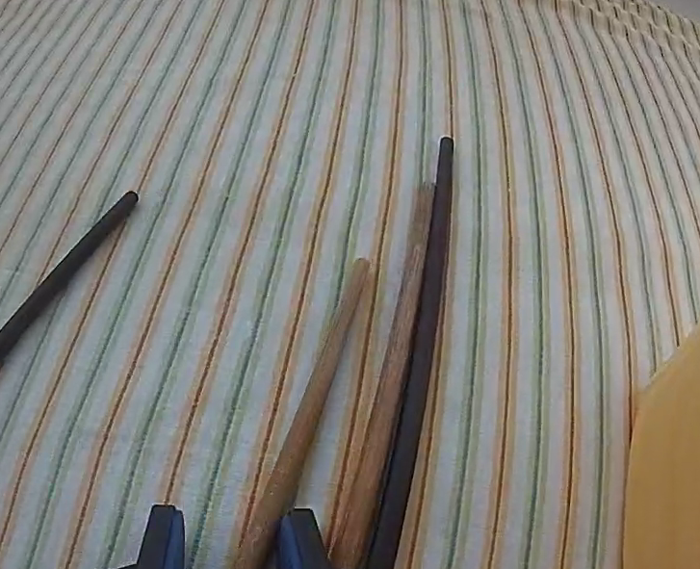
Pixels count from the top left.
- Estimate depth: the wooden chopstick @ (x=311, y=417). (Unit: millimeters) Roughly is fine. Just the number.
= 135
- Guess how far point (x=681, y=348) is from the lens. (Unit: millimeters) Roughly is fine. Just the number.
= 132
- Depth-wise, which is further back, point (x=422, y=143) or point (x=276, y=8)?
= point (x=276, y=8)
- Can you tell if point (x=668, y=145) is more than 110 mm away from the camera? Write 1 for yes and 0 for no.
= 1
- Could you estimate how far point (x=336, y=40) is from the camera, in millimeters? Roughly is fine. Just the number.
= 220
- What is the true 3D distance from point (x=276, y=8) to the wooden chopstick @ (x=311, y=417), in millimeters? Roughly is fine. Just the number.
= 179
- How far does the camera sit from point (x=414, y=179), in millimeters? Roughly is fine. Just the number.
= 181
